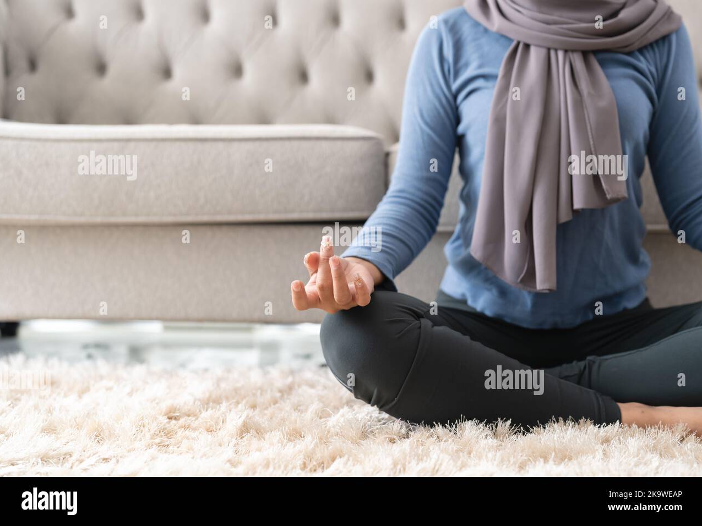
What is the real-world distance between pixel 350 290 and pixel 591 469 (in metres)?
0.29

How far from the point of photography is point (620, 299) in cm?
80

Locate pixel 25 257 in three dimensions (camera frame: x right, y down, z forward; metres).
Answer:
(-0.62, -0.01, 1.09)

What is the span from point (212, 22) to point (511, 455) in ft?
4.59

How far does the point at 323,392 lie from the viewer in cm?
85

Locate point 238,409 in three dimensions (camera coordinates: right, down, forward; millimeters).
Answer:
(-145, 188, 737)

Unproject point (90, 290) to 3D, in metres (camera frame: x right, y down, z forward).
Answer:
(-0.50, 0.05, 1.09)

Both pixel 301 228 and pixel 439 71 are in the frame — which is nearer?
pixel 439 71

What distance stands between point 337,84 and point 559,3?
0.76 metres

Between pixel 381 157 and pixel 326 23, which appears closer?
pixel 381 157

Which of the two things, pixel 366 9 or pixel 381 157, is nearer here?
pixel 381 157

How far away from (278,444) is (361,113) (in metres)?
1.11

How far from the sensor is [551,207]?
0.76m

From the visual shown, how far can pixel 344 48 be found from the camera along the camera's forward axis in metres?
1.53

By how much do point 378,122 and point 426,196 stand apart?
2.56ft

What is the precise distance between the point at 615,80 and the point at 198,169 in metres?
0.70

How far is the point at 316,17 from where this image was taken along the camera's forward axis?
1524 mm

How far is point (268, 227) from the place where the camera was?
3.57ft

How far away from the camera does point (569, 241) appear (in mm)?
793

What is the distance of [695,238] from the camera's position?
2.66ft

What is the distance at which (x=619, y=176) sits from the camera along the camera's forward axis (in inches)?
29.6
